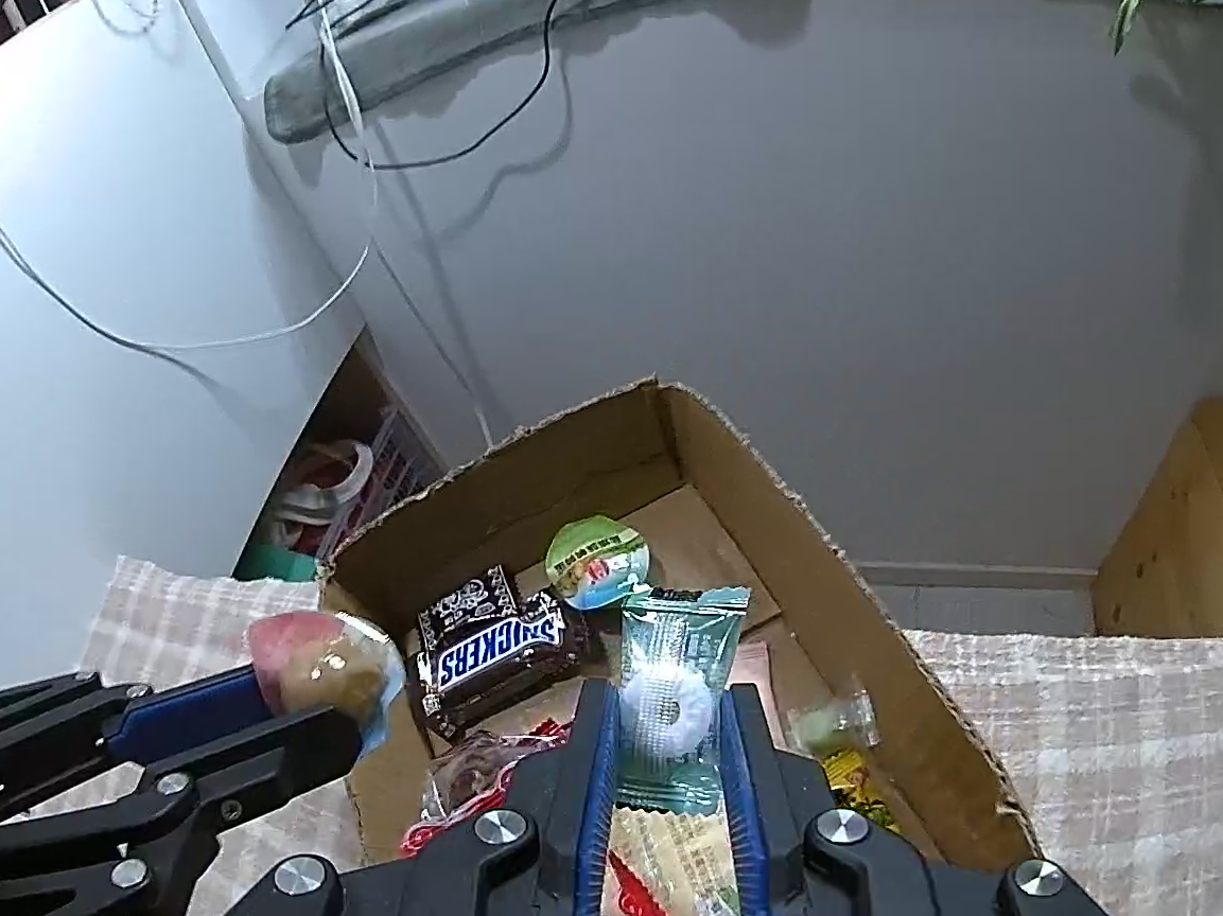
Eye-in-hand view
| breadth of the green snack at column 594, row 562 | 4.1 cm |
